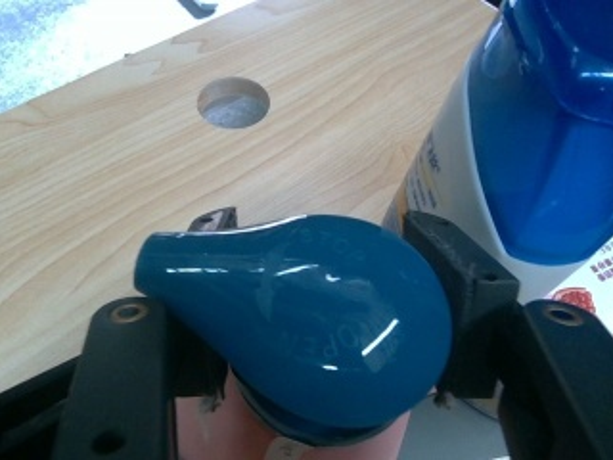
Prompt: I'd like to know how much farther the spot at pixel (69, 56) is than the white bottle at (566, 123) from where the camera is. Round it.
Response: 1.10 m

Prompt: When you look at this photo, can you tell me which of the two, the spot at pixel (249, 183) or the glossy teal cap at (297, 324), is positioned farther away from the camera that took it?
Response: the spot at pixel (249, 183)

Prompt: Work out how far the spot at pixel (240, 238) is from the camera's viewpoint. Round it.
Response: 0.08 m

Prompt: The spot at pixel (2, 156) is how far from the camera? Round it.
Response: 0.25 m

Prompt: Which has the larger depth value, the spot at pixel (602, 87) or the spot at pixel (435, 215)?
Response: the spot at pixel (435, 215)

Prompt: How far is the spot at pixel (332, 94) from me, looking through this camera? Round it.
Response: 0.30 m

